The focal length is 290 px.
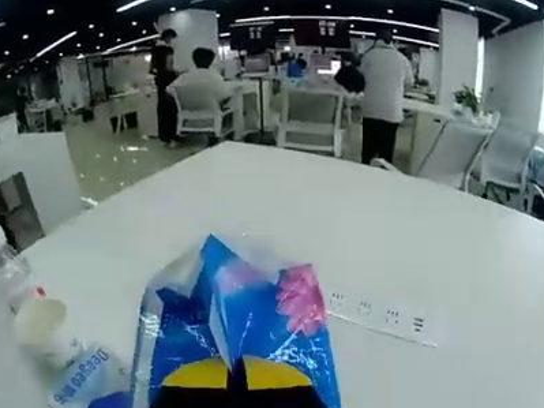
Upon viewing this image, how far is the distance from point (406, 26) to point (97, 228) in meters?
6.205

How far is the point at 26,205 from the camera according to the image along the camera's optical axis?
1.477 metres

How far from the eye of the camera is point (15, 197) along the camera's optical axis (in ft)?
4.574

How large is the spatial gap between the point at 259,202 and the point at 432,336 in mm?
435

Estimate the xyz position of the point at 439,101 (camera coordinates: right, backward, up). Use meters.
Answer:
(3.035, -4.317, 1.879)

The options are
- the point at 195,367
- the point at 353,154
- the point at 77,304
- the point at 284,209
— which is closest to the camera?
the point at 195,367

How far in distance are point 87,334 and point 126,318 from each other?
0.061 meters

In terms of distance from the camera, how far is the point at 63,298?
0.346 meters

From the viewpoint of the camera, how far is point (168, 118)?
337.0 cm

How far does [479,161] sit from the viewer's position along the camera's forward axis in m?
1.667

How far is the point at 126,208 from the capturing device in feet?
1.980

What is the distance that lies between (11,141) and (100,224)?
2.375 metres

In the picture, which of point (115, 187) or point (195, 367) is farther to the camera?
point (115, 187)

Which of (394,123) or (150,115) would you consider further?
(150,115)

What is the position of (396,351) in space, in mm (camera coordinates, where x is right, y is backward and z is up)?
(161, -302, -177)

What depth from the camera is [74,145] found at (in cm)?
400.5

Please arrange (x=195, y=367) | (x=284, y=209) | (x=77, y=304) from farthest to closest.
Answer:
(x=284, y=209)
(x=77, y=304)
(x=195, y=367)

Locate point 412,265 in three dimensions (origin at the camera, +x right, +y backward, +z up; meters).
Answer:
(0.246, -0.451, -0.099)

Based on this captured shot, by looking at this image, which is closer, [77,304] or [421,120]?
[77,304]

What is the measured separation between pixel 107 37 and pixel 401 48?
5.941 meters

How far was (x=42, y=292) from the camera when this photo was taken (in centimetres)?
25.8

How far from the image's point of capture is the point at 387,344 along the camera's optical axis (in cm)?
31.3

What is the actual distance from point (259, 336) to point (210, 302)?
0.99 inches
